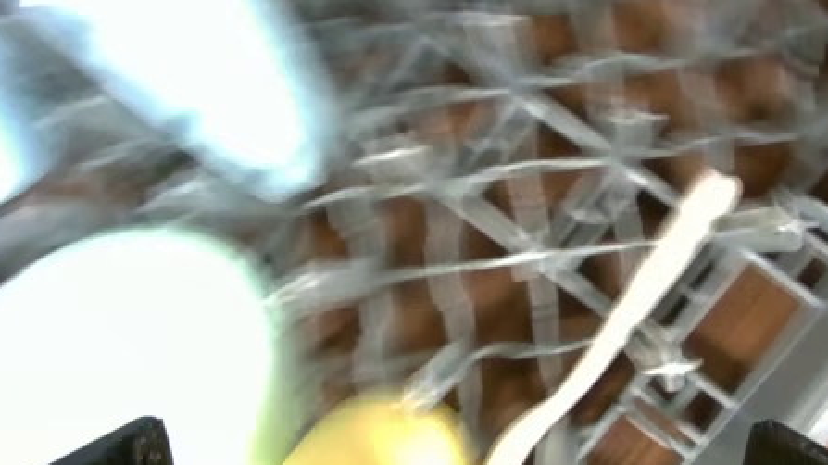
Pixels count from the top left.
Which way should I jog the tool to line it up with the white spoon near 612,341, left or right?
right
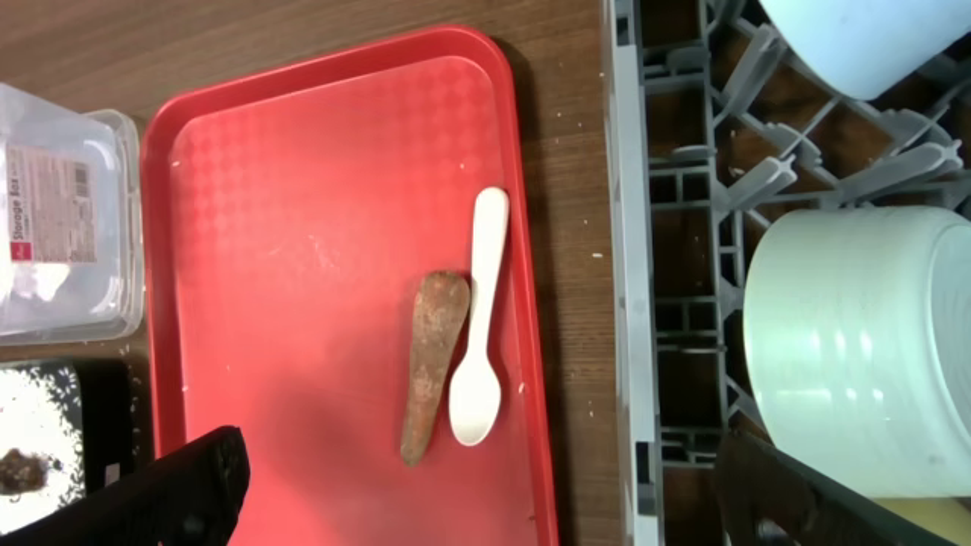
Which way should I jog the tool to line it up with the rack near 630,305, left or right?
right
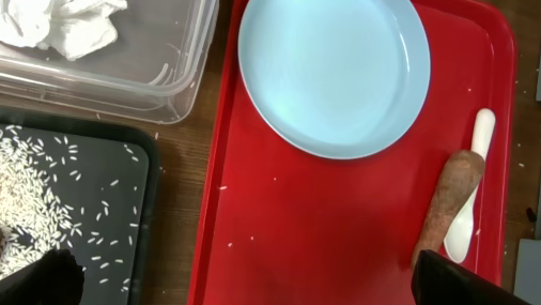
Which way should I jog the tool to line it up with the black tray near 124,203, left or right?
left
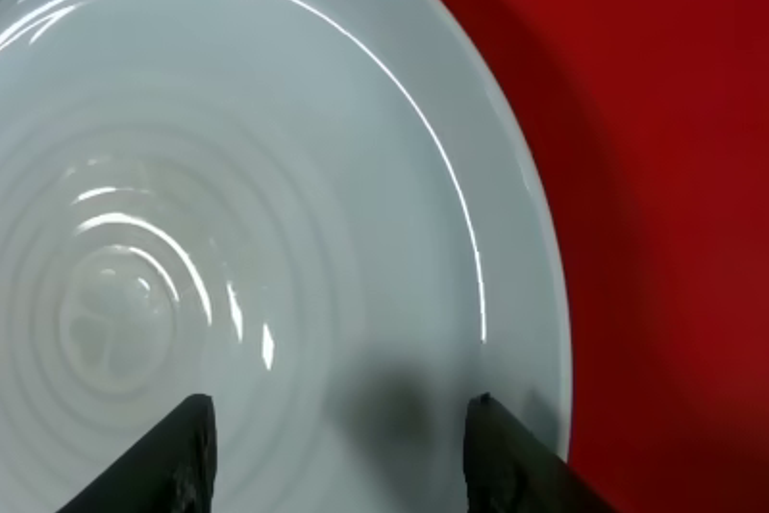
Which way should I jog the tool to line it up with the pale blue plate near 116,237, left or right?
left
